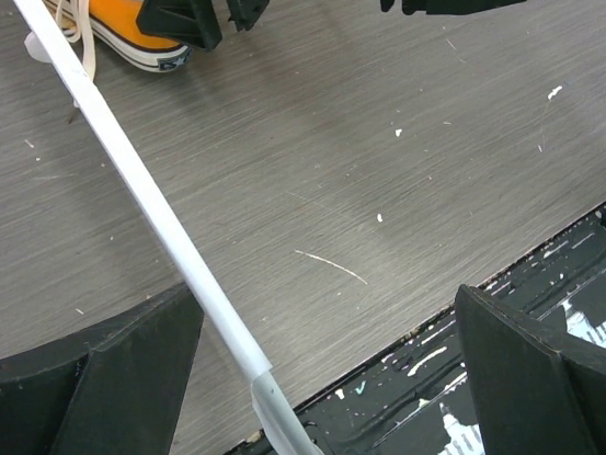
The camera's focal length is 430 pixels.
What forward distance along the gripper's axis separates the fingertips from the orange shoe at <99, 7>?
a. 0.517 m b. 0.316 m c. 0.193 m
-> b
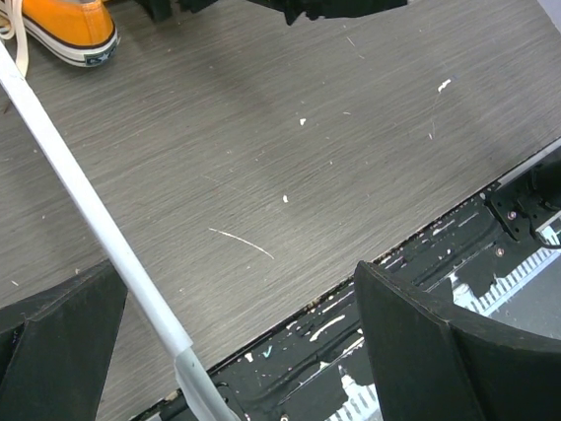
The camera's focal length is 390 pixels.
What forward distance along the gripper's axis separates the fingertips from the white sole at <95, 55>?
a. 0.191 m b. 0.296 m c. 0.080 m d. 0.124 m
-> b
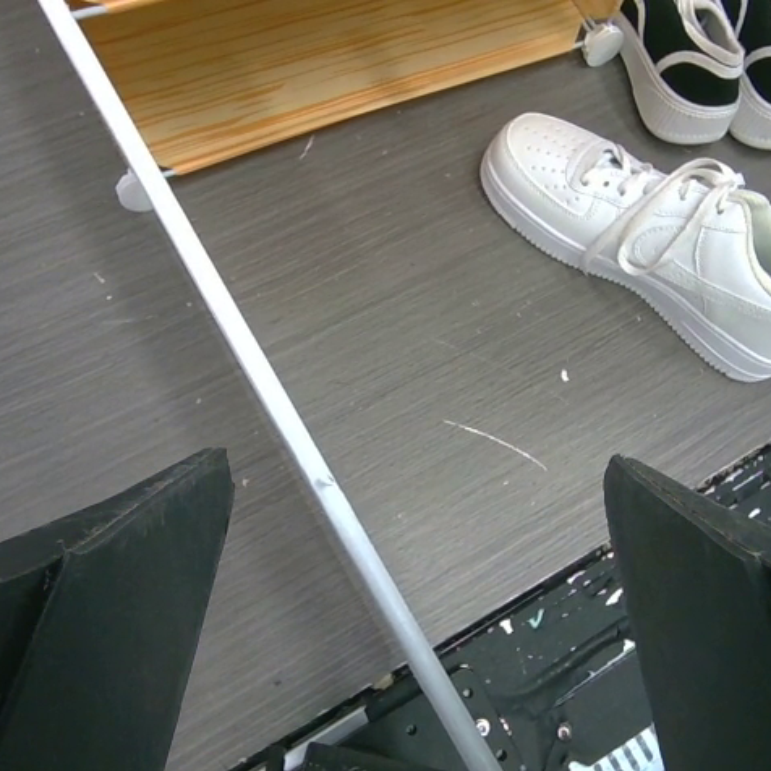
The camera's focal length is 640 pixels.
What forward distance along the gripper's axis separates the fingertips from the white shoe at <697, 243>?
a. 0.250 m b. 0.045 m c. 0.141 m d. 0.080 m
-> a
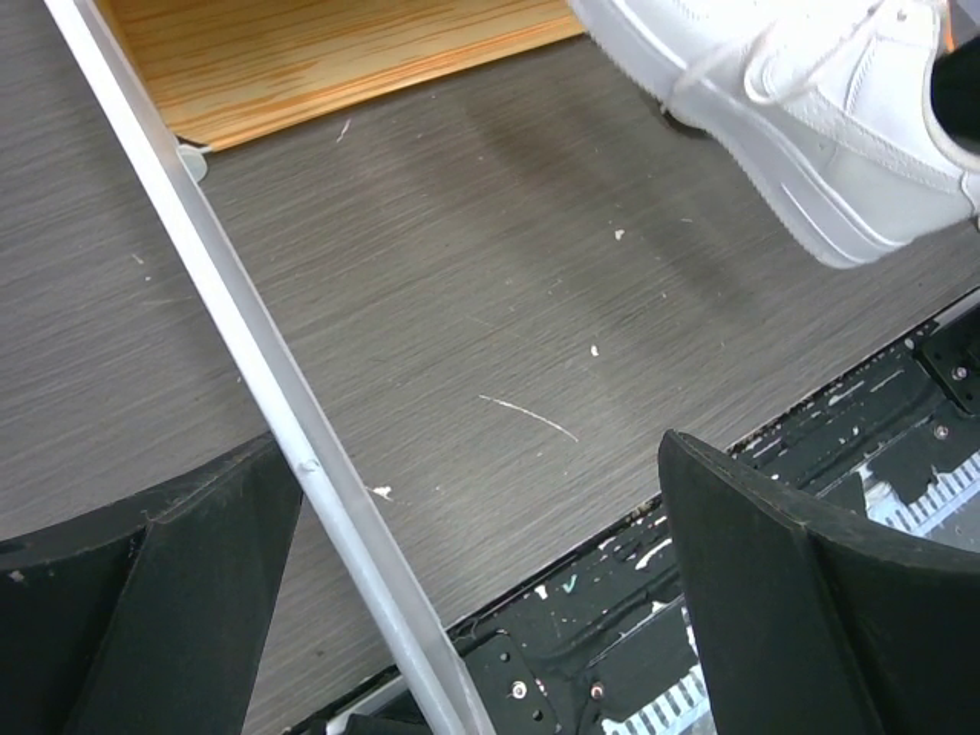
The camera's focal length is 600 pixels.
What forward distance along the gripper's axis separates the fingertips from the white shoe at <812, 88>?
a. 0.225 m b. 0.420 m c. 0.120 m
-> a
